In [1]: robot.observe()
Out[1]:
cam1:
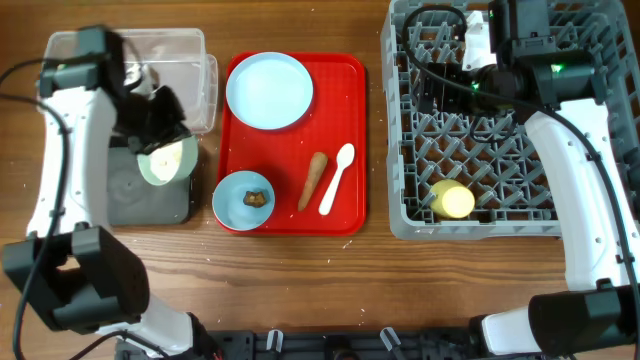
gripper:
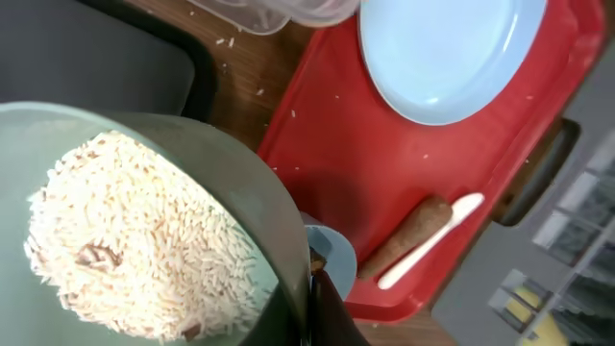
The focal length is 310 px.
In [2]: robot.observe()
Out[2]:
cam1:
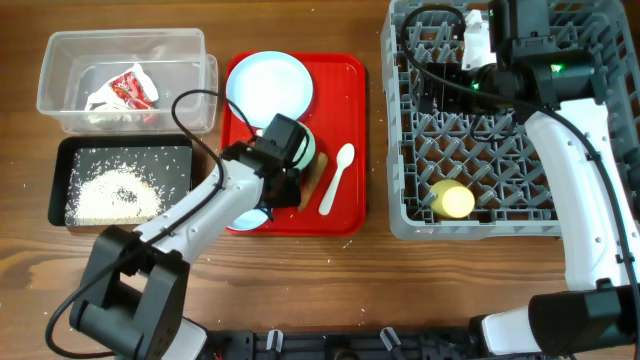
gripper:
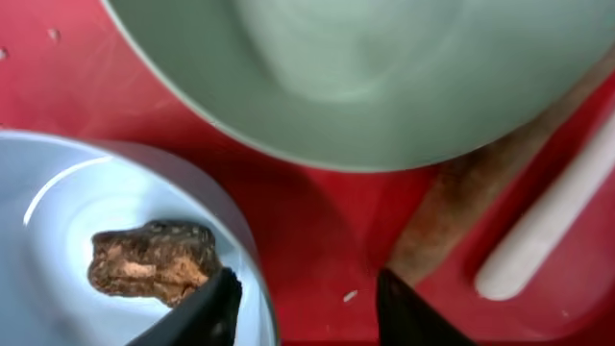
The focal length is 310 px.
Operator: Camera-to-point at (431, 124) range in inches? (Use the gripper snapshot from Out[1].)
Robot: 10.7
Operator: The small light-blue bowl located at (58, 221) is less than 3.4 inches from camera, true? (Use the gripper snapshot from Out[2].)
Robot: No.
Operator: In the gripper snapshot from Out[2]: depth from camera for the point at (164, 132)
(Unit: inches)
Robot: 4.7
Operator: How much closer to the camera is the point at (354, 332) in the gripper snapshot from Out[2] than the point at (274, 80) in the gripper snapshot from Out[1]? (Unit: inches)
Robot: 3.1
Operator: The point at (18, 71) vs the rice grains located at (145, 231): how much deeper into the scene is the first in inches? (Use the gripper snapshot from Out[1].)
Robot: 2.4
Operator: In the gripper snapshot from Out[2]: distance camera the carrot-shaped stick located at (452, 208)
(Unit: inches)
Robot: 4.7
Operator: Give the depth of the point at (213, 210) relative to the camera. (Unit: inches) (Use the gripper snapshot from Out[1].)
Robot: 4.2
